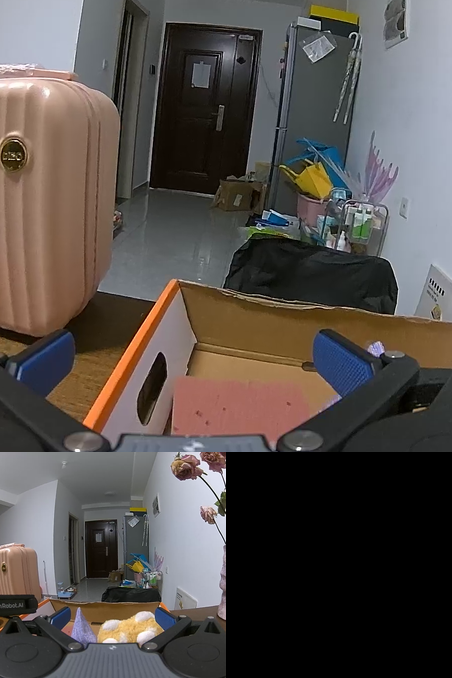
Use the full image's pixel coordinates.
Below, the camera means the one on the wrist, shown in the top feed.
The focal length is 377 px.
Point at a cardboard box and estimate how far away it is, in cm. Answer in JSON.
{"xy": [297, 321], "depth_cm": 32.8}
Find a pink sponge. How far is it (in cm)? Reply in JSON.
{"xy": [239, 406], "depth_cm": 23.7}
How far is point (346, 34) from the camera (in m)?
2.390
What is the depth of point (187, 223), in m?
3.461
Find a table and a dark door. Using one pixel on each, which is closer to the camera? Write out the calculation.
Table: pixel (106, 346), depth ≈ 34.1 cm
Dark door: pixel (204, 105), depth ≈ 432.5 cm
Compare the depths: 34.1 < 432.5
Closer: table
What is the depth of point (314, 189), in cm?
233.4
